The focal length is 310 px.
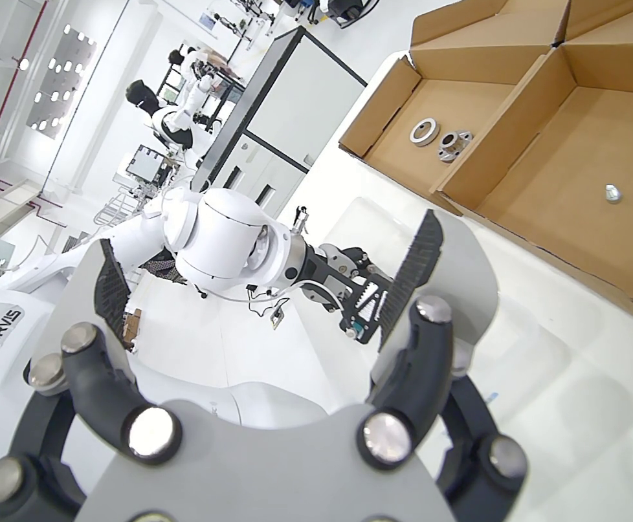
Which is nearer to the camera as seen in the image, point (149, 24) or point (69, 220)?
point (149, 24)

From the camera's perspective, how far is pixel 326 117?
1.019 meters

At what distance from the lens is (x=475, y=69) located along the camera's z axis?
0.493 m

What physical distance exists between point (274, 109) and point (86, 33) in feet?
15.914

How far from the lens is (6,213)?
13.314 ft

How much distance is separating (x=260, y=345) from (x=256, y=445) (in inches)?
82.16

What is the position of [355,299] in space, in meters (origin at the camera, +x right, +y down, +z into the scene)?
(0.035, 0.041, 0.336)

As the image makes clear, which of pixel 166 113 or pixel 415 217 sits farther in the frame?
pixel 166 113

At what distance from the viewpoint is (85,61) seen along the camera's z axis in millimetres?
3695

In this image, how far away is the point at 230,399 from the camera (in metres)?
0.472

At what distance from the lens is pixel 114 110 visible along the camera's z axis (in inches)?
158.03

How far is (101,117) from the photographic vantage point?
13.209 feet

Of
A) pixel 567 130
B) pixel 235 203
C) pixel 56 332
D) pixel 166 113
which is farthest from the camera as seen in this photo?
pixel 166 113

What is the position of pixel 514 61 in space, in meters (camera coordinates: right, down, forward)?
(0.274, -0.272, 0.417)

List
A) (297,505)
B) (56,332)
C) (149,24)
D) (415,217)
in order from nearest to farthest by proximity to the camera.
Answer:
(297,505) → (56,332) → (415,217) → (149,24)

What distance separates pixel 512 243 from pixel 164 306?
4.336 metres

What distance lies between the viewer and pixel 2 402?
24.1cm

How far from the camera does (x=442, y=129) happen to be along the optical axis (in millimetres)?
536

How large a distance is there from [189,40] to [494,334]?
4.915 meters

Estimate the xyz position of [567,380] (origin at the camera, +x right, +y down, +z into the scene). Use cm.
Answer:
(22.2, 10.7, 30.3)

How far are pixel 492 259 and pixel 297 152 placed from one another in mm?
778

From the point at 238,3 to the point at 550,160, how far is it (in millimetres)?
4649

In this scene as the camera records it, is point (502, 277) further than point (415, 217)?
No
